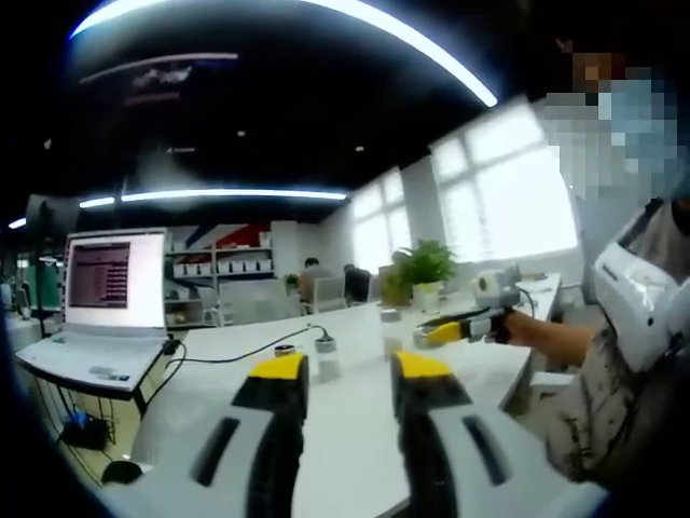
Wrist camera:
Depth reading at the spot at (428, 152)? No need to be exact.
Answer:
2.9 m
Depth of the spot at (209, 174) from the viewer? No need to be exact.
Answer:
3.1 m
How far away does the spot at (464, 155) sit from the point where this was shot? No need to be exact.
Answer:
2.5 m
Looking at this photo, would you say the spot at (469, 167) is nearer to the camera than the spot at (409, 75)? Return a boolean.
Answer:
false
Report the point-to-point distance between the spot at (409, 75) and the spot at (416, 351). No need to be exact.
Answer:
2.6 m
